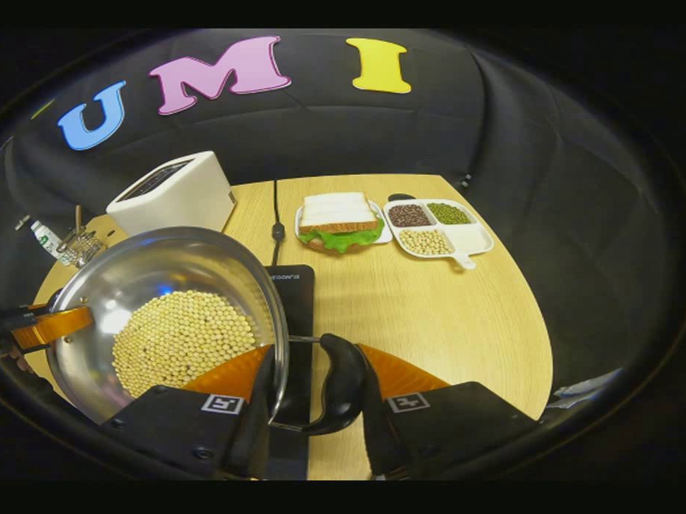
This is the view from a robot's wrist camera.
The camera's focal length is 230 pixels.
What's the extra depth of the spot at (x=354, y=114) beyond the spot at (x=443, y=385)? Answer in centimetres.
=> 39.2 centimeters.
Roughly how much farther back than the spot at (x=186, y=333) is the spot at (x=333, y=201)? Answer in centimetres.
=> 17.2 centimeters.
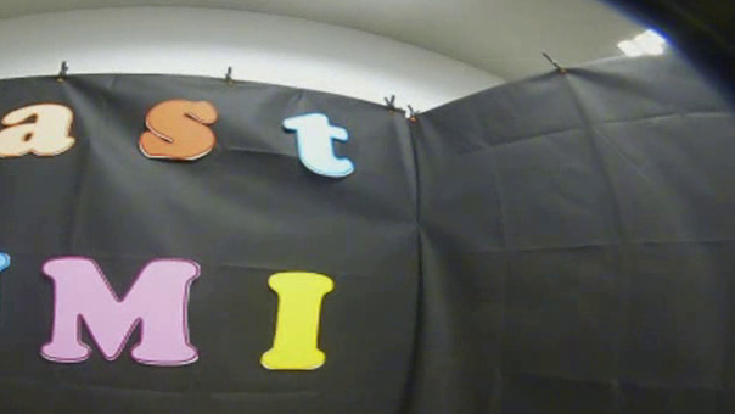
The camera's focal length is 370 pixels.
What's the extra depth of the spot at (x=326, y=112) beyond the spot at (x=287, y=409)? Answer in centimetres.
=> 37.0 centimeters.
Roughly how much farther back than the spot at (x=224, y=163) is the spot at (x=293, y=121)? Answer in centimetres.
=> 16.0 centimeters.
